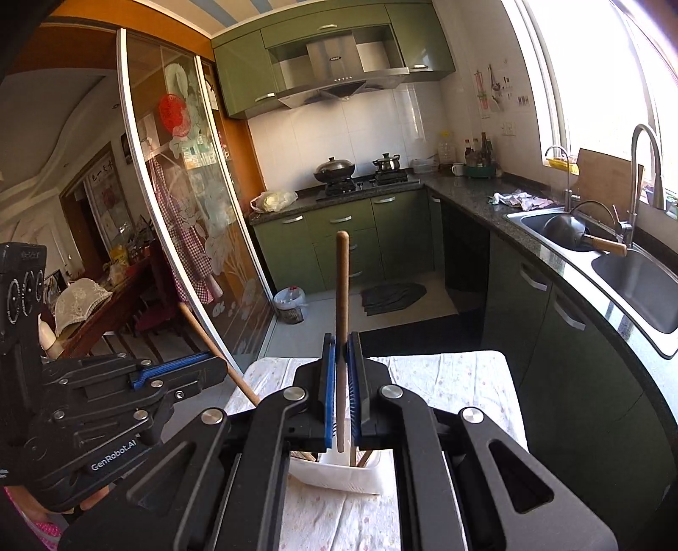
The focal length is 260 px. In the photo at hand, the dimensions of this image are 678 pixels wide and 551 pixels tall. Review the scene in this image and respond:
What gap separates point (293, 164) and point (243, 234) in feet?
2.73

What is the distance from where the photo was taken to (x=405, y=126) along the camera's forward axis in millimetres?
1919

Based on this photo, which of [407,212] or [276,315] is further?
[276,315]

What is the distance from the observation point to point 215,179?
1451 millimetres

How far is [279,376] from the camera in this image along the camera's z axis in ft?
1.84

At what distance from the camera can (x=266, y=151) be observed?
6.756 feet

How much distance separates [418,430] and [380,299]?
193.4 centimetres

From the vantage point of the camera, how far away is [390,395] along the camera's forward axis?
8.1 cm

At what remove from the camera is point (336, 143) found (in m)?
2.02

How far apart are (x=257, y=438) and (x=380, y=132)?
233.8 centimetres

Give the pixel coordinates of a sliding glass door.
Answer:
(187,237)

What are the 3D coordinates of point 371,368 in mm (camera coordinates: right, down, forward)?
(14, 35, 100)

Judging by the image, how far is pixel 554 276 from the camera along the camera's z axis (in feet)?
1.64

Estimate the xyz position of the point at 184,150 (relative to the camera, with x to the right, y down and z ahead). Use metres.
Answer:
(-0.827, -0.699, 1.110)

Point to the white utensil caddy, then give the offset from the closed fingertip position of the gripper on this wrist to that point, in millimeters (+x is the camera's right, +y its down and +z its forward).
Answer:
(339,468), offset (2, 160, 91)

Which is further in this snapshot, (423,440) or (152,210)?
(152,210)

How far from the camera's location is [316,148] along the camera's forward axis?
6.702ft

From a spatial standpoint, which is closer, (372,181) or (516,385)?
(516,385)

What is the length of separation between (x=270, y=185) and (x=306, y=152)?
441 mm
